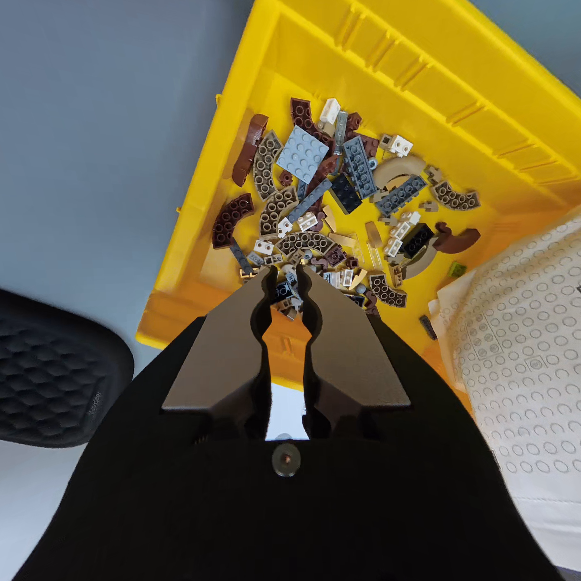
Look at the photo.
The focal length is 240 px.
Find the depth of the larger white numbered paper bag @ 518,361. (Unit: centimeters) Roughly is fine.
It's roughly 17 centimeters from the lens.

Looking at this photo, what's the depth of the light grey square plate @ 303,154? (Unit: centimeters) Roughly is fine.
It's about 20 centimeters away.

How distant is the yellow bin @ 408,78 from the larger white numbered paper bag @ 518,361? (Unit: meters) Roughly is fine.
About 0.20 meters.

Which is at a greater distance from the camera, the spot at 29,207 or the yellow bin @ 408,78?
The spot at 29,207 sits farther back.

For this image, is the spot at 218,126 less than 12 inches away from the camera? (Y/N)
Y

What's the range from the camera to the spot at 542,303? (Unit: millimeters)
Somewhere near 163 millimeters.

